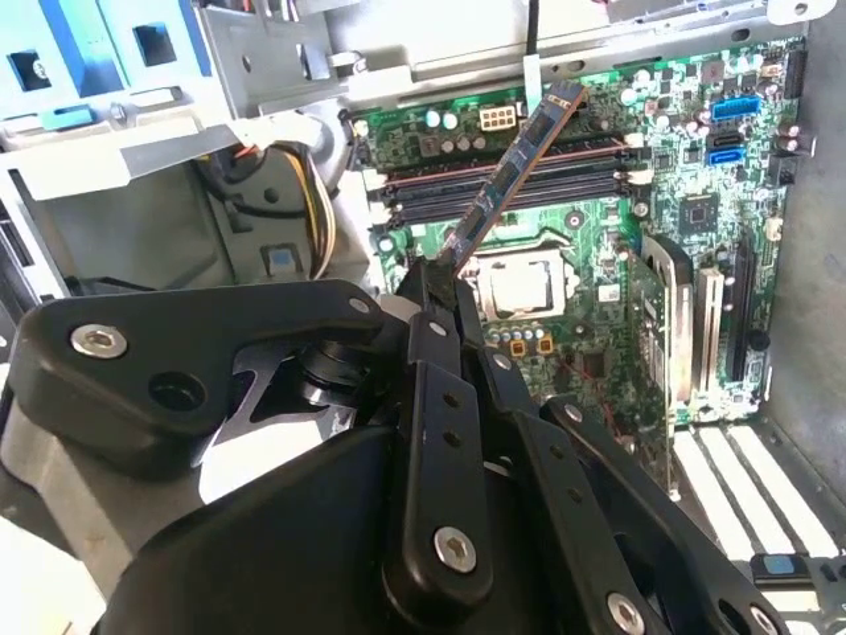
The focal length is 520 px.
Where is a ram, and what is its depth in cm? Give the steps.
Position in the image: (517, 158)
Endpoints: (446, 263), (573, 82)
Apparent size = sqrt((573 - 446)**2 + (263 - 82)**2) = 221 px
Physical size ~ 6.4 cm
Distance from the camera = focal length * physical size / apparent size = 520 * 6.4 / 221 = 15.1 cm
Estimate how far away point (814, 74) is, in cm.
26.6
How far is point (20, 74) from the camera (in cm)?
16.5
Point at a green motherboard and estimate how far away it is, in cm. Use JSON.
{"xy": [688, 211], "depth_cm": 31.0}
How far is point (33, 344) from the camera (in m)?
0.063
